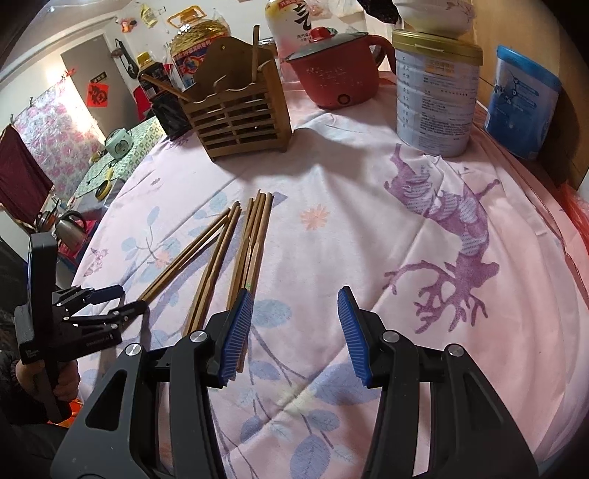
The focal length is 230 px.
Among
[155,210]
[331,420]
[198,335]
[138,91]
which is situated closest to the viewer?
[198,335]

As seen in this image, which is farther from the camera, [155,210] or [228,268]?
[155,210]

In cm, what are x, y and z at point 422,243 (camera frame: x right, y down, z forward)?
(12.4, 0.7, 19.7)

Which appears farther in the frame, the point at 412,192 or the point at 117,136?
the point at 117,136

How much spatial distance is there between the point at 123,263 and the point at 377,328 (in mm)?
355

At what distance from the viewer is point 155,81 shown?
0.742 ft

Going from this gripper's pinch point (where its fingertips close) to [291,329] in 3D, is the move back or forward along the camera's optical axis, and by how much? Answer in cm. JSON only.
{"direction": "forward", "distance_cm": 5.0}

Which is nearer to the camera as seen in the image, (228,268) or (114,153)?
(228,268)

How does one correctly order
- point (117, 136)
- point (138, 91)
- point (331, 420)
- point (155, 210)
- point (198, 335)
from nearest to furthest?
1. point (198, 335)
2. point (331, 420)
3. point (155, 210)
4. point (117, 136)
5. point (138, 91)

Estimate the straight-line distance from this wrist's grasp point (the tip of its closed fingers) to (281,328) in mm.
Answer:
68

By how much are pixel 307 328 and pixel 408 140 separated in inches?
11.28

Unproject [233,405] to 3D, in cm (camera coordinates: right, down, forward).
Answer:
(-5.2, 14.2, 14.5)

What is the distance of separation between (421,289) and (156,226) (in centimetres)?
35.4

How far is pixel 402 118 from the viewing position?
27.2cm

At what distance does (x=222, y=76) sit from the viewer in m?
0.278

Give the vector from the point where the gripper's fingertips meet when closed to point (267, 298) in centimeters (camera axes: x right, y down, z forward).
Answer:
(-2.7, 2.1, 7.2)

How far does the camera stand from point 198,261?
0.244 meters

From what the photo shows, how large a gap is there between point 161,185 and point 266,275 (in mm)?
306

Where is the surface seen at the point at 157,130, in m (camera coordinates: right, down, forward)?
(-1.157, -0.882, 1.497)

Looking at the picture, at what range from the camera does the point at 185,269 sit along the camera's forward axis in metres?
0.242

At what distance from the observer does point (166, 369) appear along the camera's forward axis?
6.1 cm

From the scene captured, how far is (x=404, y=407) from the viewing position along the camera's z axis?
41mm

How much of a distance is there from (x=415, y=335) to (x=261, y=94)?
322 millimetres

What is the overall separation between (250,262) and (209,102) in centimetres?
23.7

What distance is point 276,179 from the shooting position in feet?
0.972

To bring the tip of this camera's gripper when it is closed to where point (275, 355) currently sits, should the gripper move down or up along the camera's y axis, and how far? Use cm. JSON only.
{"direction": "down", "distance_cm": 6.2}

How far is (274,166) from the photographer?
0.314 m
